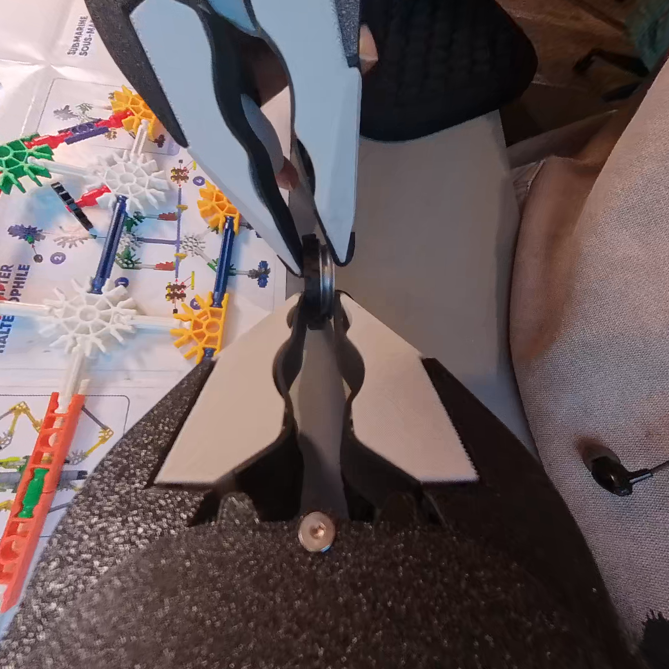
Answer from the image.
Looking at the spot at (x=470, y=370) and the spot at (x=453, y=10), the one further back is the spot at (x=453, y=10).
From the lens, the spot at (x=44, y=407) is about 13 centimetres away.
The front-to-back separation from the spot at (x=339, y=132) back to the spot at (x=116, y=175) is 5 centimetres.
From where the picture was taken, the spot at (x=593, y=646) is about 5 centimetres away.
The depth of the spot at (x=207, y=488) is 6 centimetres.
The direct distance between the spot at (x=470, y=370) and the spot at (x=593, y=646) works out to 14 centimetres.
